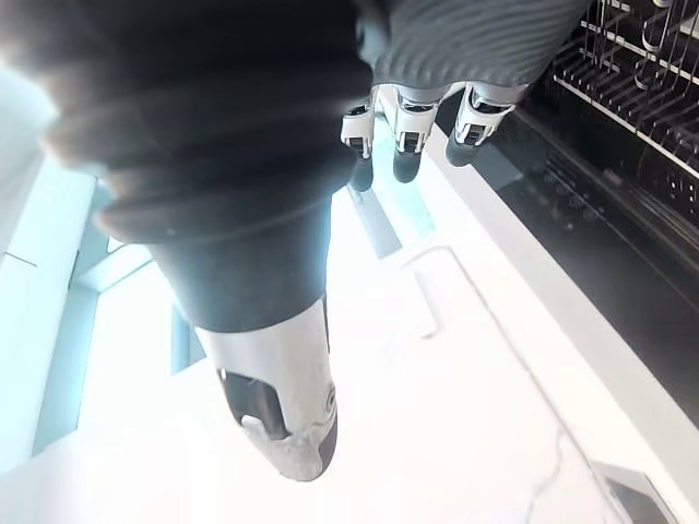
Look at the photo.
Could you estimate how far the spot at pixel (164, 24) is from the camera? Maybe 0.046 m.
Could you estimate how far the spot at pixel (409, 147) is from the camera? Maybe 0.170 m.
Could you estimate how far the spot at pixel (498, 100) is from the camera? Maybe 0.112 m.
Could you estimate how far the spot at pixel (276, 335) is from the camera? Maybe 0.067 m.
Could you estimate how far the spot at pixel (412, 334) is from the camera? Maybe 0.947 m.
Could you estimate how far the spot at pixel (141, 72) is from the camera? Maybe 0.045 m.
